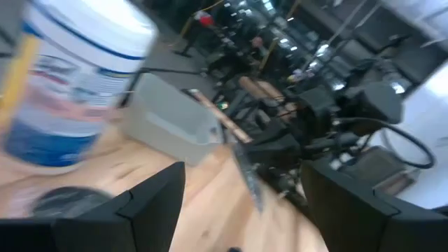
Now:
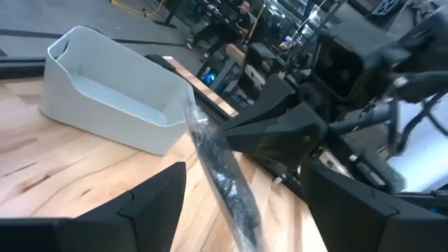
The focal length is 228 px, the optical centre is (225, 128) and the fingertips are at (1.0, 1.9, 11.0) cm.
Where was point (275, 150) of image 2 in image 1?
[275, 160]
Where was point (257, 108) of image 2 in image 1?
[265, 135]
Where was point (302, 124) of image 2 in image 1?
[287, 145]
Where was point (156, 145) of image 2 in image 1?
[192, 158]
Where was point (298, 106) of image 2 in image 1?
[286, 135]
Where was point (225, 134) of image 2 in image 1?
[248, 150]
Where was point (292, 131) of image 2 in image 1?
[281, 149]
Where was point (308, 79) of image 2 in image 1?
[293, 120]
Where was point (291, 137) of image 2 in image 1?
[282, 153]
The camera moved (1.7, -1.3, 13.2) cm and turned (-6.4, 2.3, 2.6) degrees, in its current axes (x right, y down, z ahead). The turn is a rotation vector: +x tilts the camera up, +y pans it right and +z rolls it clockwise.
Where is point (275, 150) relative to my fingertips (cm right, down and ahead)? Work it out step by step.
Same point in image 1: (275, 160)
Lens distortion: small
With the camera's turn undone = (275, 160) rotated by (6.4, -2.3, -2.6) degrees = (266, 132)
Shift in y = 132 − 150 = -18 px
Pixels from centre = 132 − 128 = 4 px
Depth = (focal length × move down − pixels from centre × move ahead) / shift = (228 × (-1.3) − 4 × 13.2) / (-18) = (-296.4 − 52.8) / (-18) = -349.2 / (-18) = 19.4 cm
Right of the camera = (x − centre x) × depth / focal length = (275 − 225) × 19.4 / 228 = 4.3 cm
Down from the camera = (y − centre y) × depth / focal length = (150 − 128) × 19.4 / 228 = 1.9 cm
From the fingertips = (right, down, depth) − fingertips = (4.3, 1.9, 19.4) − (1.0, 1.9, 11.0) = (3.3, 0.0, 8.4) cm
If I closed now, would that point be between the fingertips? no
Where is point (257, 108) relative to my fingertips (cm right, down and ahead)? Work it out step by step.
Same point in image 1: (265, 135)
Lens distortion: small
With the camera's turn undone = (265, 135) rotated by (6.4, -2.3, -2.6) degrees = (255, 108)
Shift in x = 255 − 257 = -2 px, too small to triangulate
Depth ≈ 19.0 cm
Right of the camera = (x − centre x) × depth / focal length = (257 − 225) × 19.0 / 228 = 2.7 cm
Down from the camera = (y − centre y) × depth / focal length = (108 − 128) × 19.0 / 228 = -1.7 cm
From the fingertips = (right, down, depth) − fingertips = (2.7, -1.7, 19.0) − (1.0, 1.9, 11.0) = (1.7, -3.6, 8.0) cm
If I closed now, would that point be between the fingertips? no
